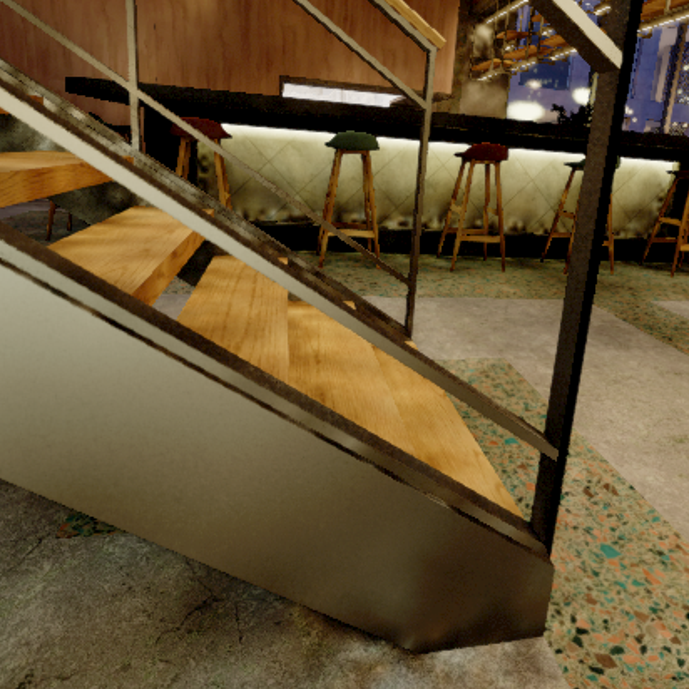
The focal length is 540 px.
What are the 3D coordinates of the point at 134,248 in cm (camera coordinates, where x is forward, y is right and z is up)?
(122, -45, 22)

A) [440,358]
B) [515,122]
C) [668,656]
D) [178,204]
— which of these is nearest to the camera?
[178,204]

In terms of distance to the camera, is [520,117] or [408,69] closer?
[408,69]

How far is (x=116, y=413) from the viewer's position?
32.5 inches

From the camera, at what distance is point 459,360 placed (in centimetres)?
240

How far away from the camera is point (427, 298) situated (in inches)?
131

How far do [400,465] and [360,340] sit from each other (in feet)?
2.51

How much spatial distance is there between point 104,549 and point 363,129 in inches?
147

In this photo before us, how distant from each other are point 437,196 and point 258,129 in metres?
1.62

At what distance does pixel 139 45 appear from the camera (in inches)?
241

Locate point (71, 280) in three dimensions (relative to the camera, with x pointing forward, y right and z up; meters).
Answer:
(0.77, -0.36, 0.09)

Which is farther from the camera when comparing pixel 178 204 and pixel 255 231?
pixel 255 231

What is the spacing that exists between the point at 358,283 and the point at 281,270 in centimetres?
284

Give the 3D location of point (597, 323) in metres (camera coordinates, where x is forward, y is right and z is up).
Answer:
(2.99, 1.49, 0.13)

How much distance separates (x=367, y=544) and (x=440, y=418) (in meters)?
0.65

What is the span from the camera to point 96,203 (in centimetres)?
184

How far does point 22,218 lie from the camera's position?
528cm

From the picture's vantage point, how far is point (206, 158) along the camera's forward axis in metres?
4.32

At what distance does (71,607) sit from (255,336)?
0.61m

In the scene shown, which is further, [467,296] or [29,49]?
[29,49]

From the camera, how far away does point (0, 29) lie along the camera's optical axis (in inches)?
235

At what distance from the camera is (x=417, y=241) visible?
201 cm

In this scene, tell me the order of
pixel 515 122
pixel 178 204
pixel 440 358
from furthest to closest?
pixel 515 122 → pixel 440 358 → pixel 178 204
